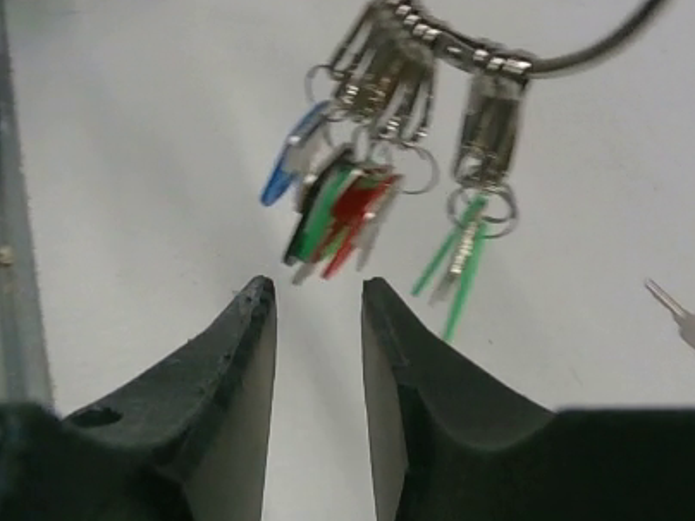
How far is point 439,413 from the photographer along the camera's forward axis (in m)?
0.078

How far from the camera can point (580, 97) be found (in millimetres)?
518

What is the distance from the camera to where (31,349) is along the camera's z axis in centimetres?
32.5

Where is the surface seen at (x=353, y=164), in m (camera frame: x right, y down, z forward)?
(0.002, -0.028, 0.196)

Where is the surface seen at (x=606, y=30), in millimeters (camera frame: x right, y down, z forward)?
(226, -202, 577)

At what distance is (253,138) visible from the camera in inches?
16.82

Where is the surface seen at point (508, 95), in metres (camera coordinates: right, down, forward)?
(0.038, -0.039, 0.155)

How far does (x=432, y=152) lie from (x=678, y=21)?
1.069 feet

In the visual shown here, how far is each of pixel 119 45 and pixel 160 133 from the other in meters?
0.087

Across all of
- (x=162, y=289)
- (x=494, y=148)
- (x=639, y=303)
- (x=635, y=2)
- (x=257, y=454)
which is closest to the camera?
(x=257, y=454)

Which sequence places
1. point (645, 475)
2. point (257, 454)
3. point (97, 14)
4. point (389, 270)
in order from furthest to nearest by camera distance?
1. point (97, 14)
2. point (389, 270)
3. point (257, 454)
4. point (645, 475)

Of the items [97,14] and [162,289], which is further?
[97,14]

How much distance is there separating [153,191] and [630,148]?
34.4 centimetres

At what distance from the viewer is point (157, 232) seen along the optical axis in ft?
1.227

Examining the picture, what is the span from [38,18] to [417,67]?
385 millimetres

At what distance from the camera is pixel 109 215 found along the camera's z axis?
1.226 ft

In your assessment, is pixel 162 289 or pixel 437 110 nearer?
pixel 162 289

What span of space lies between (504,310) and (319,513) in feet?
0.519

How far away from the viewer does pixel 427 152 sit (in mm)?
450

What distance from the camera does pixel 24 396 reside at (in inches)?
12.30

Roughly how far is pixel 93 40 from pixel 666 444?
48.0 cm

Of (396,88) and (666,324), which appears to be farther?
(666,324)

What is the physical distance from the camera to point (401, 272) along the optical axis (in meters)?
0.395
